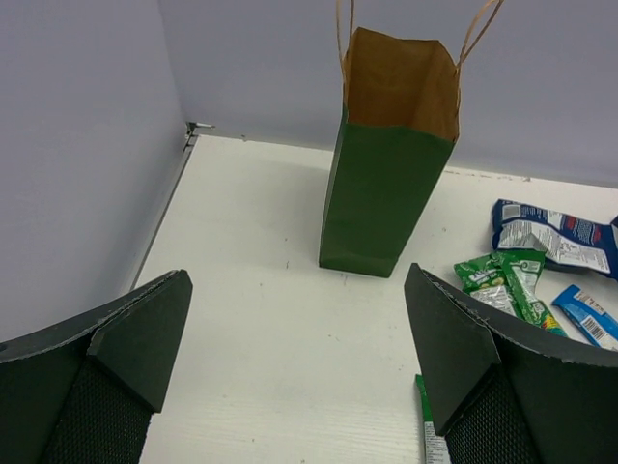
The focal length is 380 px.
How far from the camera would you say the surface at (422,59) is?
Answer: about 0.494 m
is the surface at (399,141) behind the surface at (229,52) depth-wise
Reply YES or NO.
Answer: NO
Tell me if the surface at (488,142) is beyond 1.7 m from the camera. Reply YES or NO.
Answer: NO
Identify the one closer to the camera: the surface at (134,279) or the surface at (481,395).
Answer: the surface at (481,395)
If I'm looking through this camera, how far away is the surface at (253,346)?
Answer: about 0.501 m
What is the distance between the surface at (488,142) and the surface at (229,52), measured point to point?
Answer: about 0.511 m
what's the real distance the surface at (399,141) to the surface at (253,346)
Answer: about 0.319 m
